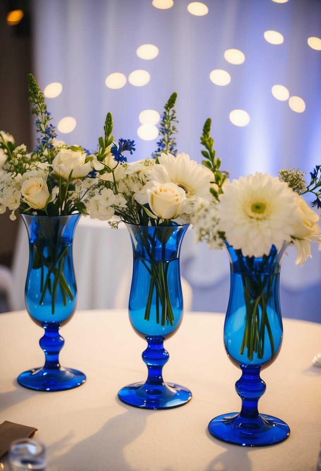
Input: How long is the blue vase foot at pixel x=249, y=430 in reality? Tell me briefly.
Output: I'd put the blue vase foot at pixel x=249, y=430 at 0.097 meters.
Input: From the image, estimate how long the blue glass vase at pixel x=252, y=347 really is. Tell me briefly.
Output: It's about 0.219 meters long.
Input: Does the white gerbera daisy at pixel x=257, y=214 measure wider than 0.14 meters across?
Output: No.
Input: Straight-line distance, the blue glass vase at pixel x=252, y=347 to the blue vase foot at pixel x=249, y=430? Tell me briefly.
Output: Just about 0.107 meters.
